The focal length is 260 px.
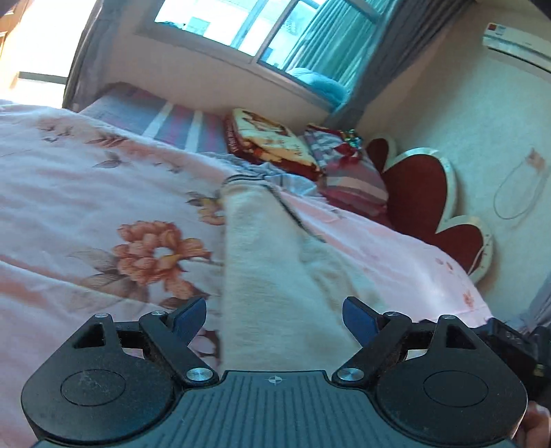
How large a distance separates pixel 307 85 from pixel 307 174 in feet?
2.839

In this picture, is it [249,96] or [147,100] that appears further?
[249,96]

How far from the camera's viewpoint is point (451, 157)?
4.324ft

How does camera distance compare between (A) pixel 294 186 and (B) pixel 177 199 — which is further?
(A) pixel 294 186

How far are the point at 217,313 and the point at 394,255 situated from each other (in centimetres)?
44.7

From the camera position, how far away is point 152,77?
4.117ft

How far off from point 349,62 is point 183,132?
7.039 ft

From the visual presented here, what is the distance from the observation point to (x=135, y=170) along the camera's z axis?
0.301m

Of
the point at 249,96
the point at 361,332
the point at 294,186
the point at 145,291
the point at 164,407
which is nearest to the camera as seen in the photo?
the point at 164,407

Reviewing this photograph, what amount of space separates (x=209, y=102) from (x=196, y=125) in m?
0.345

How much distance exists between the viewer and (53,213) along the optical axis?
18.6 centimetres

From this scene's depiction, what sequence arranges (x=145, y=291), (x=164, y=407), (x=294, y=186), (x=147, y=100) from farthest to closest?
(x=147, y=100) → (x=294, y=186) → (x=145, y=291) → (x=164, y=407)

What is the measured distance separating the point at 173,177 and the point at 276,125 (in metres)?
1.357

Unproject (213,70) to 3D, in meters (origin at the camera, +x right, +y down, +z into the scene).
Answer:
(-0.395, -1.076, 1.354)

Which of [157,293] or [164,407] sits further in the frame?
[157,293]

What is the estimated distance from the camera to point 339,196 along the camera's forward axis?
4.305ft

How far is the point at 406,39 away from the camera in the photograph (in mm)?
1278

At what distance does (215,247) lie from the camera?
284 millimetres

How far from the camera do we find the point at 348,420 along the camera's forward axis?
0.149 ft

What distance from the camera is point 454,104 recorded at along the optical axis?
51.12 inches

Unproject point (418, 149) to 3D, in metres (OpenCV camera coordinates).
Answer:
(0.956, -0.610, 1.470)

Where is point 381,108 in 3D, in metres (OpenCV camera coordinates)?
(0.823, -1.033, 1.724)

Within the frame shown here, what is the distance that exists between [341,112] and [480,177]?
106.4 centimetres
